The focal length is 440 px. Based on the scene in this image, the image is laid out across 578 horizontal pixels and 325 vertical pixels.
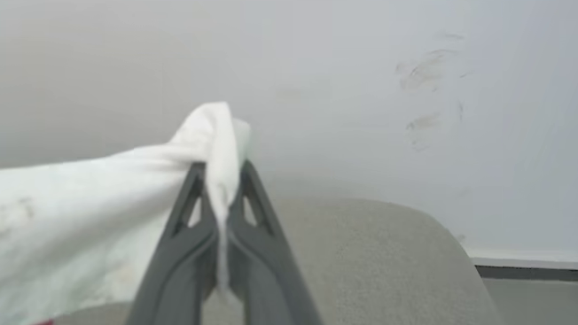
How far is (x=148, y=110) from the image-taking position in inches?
26.04

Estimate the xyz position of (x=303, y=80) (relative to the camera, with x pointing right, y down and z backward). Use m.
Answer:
(0.020, -0.123, -0.651)

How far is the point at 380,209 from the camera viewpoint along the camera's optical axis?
0.586m

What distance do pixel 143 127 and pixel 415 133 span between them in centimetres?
43.7

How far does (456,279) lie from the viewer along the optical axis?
511 millimetres

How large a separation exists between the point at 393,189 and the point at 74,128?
0.557 m

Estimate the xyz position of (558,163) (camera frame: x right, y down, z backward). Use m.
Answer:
(0.441, 0.000, -0.784)

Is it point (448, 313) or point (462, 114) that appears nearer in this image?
point (448, 313)

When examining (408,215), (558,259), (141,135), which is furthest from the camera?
(558,259)

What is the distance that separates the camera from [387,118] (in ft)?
2.305

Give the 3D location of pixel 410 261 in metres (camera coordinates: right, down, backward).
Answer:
(0.133, 0.110, -0.514)

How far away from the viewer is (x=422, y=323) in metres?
0.450

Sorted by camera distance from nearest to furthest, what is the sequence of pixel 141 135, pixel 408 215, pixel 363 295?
pixel 363 295
pixel 408 215
pixel 141 135

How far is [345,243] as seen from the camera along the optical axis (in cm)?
51.5

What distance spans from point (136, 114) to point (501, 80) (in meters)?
0.552

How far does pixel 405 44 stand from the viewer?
0.629m

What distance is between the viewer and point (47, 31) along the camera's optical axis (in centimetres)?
57.0

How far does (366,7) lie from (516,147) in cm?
35.7

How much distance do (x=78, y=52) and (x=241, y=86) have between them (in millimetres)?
249

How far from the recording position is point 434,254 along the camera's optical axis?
535 mm

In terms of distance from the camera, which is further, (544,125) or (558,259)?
(558,259)

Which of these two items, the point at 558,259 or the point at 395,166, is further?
the point at 558,259

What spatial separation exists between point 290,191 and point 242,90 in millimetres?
218
